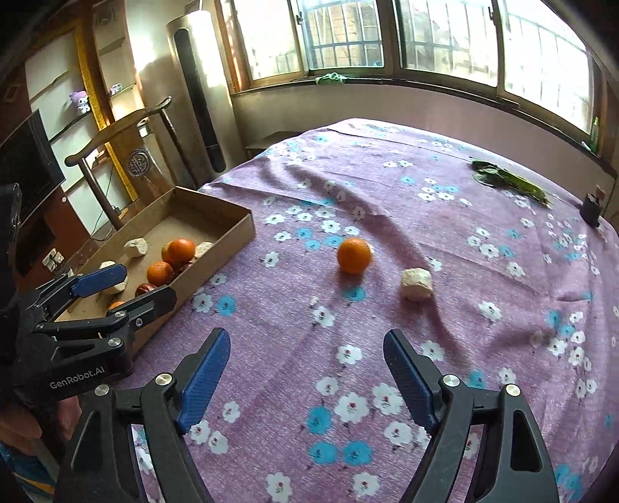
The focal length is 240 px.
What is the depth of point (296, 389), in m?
0.17
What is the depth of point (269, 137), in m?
1.56
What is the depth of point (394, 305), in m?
0.21
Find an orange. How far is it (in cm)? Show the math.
Position in the image: (353, 252)
Edges: (354, 238), (354, 274)
Size in pixels = 274 - 238 = 36 px
True size ~ 3.6 cm
Distance from the camera = focal length * true size / size in pixels = 240 * 3.6 / 36 = 24.0 cm
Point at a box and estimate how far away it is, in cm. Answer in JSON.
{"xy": [185, 213], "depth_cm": 36.1}
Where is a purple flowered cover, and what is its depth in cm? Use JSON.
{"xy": [306, 418], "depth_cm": 15.2}
